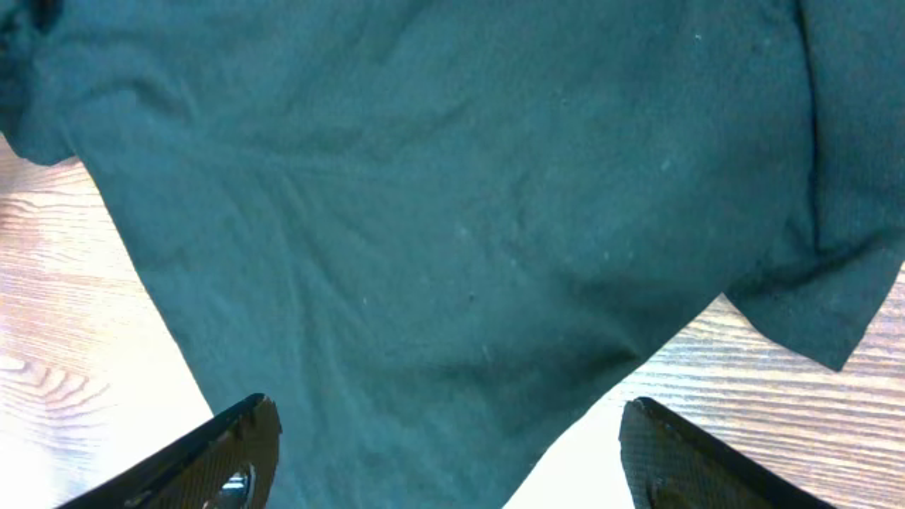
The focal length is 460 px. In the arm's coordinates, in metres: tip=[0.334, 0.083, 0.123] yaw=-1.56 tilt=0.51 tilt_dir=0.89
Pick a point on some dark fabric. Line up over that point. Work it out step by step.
Dark fabric: at (444, 192)
Going straight down, the gripper lands at: (562, 297)
Gap right in the picture ≈ -0.062 m
Gap up in the picture ≈ 0.050 m
Picture right, in the arm's axes = (cos(yaw), sin(yaw)) = (cos(-1.56), sin(-1.56)) = (0.011, -1.000)
Picture up, in the arm's axes = (-sin(yaw), cos(yaw)) = (1.000, 0.011)
Move = gap right × picture right + gap up × picture up = -0.062 × (0.011, -1.000) + 0.050 × (1.000, 0.011) = (0.049, 0.063) m
Goal = tip + move = (0.334, 0.083) + (0.049, 0.063) = (0.383, 0.146) m
Length of the move = √(0.049² + 0.063²) = 0.080 m
Lined up before the move (within 0.02 m)? 0.080 ≥ 0.02, so no
